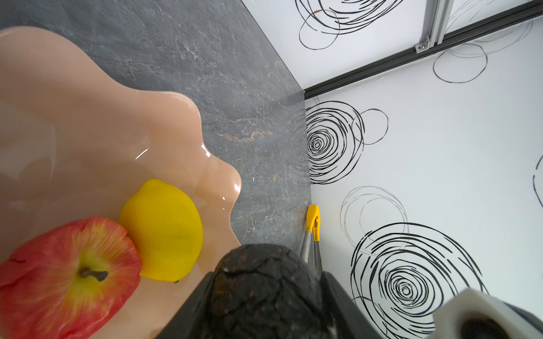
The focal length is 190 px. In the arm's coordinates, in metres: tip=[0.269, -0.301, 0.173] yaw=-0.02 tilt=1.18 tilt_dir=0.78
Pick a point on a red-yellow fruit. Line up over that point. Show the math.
Red-yellow fruit: pixel (70, 276)
Spot straight below the gripper: (146, 263)
Gap right in the picture ≈ -0.047 m
Gap up in the picture ≈ 0.001 m
Picture right, in the arm's axes = (cos(yaw), sin(yaw)) = (cos(-0.02), sin(-0.02)) = (1.000, -0.020)
Picture up, in the arm's axes = (-sin(yaw), cos(yaw)) = (0.020, 1.000)
Move = gap right × picture right + gap up × picture up = -0.047 × (1.000, -0.020) + 0.001 × (0.020, 1.000) = (-0.047, 0.002) m
Target = tip + move = (0.269, -0.301) + (-0.047, 0.002) = (0.222, -0.299) m
Length of the move = √((-0.047)² + 0.002²) = 0.047 m
Lined up before the move (within 0.02 m)? 0.047 ≥ 0.02, so no
